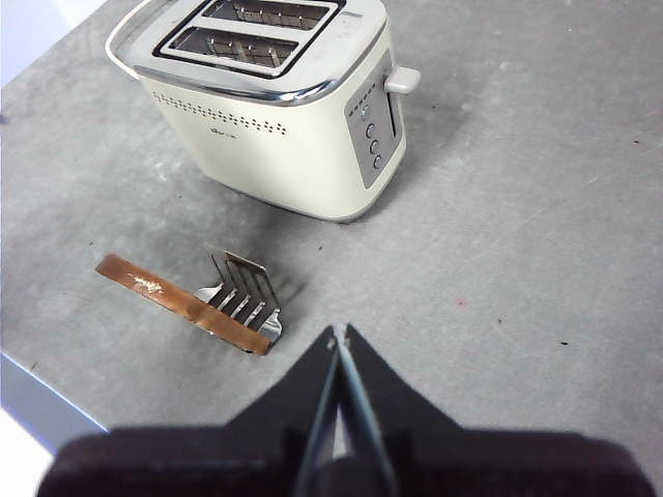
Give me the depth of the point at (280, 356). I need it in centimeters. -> 44.2
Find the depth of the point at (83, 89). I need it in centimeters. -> 78.9
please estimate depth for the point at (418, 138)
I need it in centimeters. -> 55.8
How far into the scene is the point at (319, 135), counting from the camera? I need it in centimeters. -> 39.5
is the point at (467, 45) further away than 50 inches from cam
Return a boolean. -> False
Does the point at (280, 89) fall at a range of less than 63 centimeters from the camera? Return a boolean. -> True
